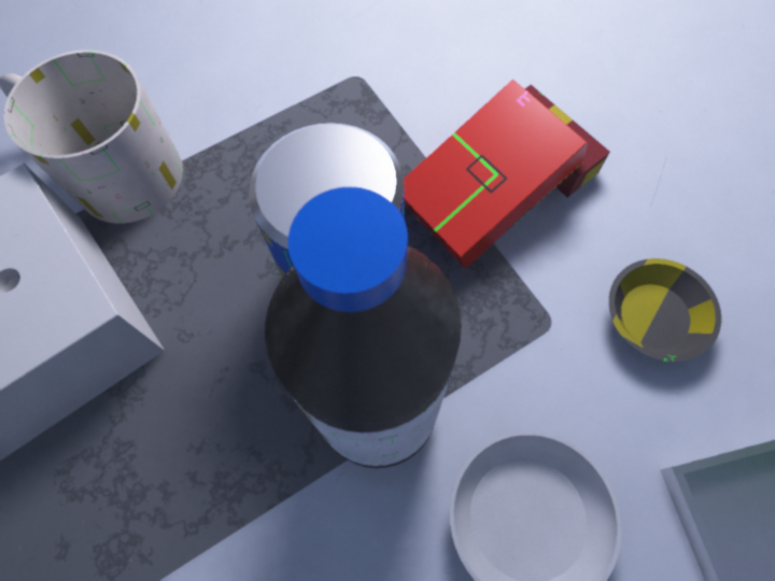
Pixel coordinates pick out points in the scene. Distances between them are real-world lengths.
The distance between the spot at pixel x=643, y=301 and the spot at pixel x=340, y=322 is 10 in.
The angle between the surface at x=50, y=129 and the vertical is 1°.
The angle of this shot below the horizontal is 67°.
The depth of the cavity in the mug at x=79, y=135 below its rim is 3 in.
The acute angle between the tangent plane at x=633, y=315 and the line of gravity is 90°.
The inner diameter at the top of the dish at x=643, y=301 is 2 in.
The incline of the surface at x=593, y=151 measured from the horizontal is 0°.
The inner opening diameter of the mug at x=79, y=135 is 3 in.
